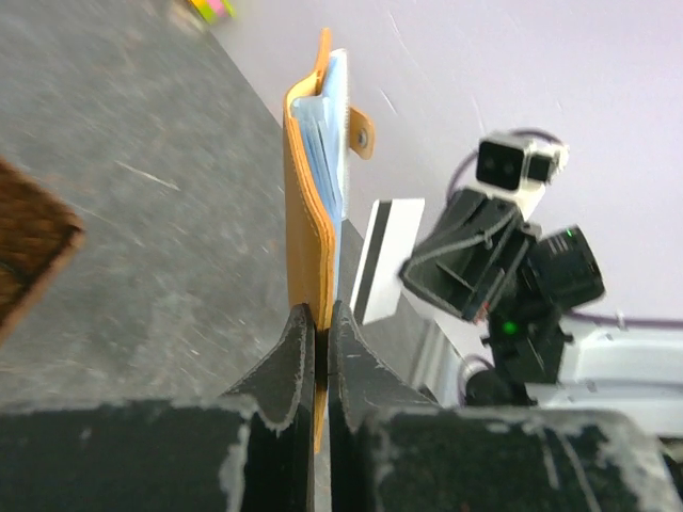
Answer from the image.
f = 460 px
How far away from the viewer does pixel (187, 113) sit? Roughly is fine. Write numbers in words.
Fifty-seven centimetres.
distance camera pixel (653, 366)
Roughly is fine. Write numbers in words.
Forty-four centimetres.
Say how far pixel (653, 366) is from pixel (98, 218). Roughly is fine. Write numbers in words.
Fifty-two centimetres.
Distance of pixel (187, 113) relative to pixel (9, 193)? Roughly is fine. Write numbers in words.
Thirty-five centimetres.
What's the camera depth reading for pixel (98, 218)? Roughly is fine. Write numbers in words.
Thirty-eight centimetres.
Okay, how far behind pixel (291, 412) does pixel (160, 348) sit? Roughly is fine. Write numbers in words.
Twenty-nine centimetres.
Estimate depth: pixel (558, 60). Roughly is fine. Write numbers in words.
Sixty-eight centimetres.
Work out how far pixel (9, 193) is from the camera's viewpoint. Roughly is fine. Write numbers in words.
Twenty-six centimetres.
